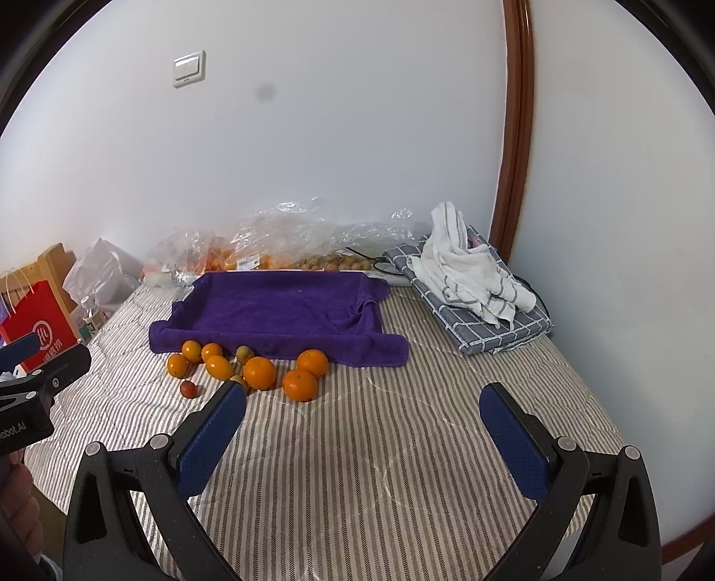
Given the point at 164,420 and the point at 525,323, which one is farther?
the point at 525,323

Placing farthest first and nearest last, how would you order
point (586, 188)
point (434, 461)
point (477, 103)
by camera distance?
point (477, 103), point (586, 188), point (434, 461)

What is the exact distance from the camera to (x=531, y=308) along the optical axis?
434 millimetres

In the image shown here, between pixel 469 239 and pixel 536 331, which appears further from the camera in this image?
pixel 469 239

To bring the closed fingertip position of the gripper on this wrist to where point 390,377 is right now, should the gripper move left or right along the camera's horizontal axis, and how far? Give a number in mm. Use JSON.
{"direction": "right", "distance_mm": 34}

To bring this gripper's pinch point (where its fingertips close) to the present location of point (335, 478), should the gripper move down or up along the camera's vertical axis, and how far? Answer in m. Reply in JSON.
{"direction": "down", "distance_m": 0.134}

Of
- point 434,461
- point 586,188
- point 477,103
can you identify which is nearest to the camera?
point 434,461

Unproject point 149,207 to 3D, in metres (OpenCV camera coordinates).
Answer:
(-0.585, -0.265, 0.552)

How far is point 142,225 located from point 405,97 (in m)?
0.769

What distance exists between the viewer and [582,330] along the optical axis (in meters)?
0.418

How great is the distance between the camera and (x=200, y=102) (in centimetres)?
43.1

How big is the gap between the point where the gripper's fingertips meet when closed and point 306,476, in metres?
0.176

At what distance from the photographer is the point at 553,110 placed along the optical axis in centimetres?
39.3

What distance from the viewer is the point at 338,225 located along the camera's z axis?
58.4 centimetres

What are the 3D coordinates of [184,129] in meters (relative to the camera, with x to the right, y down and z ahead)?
(-0.433, -0.422, 0.461)

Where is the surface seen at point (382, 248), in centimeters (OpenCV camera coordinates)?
(4.2, -12.5, 61.1)

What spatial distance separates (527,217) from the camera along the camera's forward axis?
1.917ft

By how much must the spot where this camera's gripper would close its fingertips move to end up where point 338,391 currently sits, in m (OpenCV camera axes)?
(-0.033, 0.072, 0.201)

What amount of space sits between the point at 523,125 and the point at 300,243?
62.4cm

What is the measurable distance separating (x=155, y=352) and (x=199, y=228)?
390mm

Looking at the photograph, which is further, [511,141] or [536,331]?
[511,141]

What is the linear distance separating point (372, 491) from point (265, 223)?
580 mm

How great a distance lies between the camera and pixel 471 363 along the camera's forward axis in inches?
15.00

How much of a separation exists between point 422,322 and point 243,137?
0.561 metres

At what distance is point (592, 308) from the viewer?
0.392 meters

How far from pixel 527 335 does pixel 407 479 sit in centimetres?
33.2

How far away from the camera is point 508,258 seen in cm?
68.8
